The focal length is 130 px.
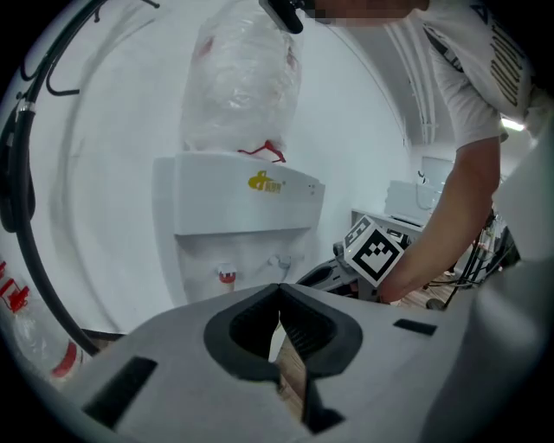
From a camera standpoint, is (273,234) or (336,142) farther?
(336,142)

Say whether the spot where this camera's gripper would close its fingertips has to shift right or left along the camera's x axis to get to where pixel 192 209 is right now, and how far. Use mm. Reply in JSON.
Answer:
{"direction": "left", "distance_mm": 114}

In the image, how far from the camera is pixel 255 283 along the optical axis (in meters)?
0.26

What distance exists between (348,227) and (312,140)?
67.3 cm

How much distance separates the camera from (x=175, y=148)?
223 mm

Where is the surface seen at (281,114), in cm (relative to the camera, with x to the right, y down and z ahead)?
(0.9, -22.0, 22.6)

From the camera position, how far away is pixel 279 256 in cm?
27.4

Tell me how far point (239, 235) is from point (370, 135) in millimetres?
1301

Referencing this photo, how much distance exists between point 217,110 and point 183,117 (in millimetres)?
81

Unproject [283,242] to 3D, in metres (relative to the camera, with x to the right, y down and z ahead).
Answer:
(0.013, 0.045, 0.271)

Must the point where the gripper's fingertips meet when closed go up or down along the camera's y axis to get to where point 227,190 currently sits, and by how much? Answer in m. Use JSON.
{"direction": "up", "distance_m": 0.093}

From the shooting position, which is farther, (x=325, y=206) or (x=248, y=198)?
(x=325, y=206)

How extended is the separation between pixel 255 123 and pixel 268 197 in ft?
0.49

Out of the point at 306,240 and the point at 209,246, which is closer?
the point at 209,246

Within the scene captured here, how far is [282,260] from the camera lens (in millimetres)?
282

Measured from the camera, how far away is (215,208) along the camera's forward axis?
0.16m

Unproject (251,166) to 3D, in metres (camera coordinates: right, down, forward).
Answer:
(-0.036, -0.075, 0.170)

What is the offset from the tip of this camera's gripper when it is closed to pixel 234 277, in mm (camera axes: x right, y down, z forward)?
(-75, 33, 77)

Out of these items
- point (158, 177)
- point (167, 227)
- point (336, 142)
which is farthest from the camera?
point (336, 142)

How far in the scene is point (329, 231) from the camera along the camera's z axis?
0.81 m

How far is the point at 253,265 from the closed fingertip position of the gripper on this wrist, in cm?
14.6

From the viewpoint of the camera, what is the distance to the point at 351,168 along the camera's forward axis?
79.0 cm

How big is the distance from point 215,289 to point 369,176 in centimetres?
125.4

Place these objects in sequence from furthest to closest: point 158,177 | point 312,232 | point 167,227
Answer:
point 312,232
point 167,227
point 158,177

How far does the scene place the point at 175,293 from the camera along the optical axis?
0.538ft

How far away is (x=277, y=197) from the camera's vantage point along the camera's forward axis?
0.678 feet

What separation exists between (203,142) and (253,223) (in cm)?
17.5
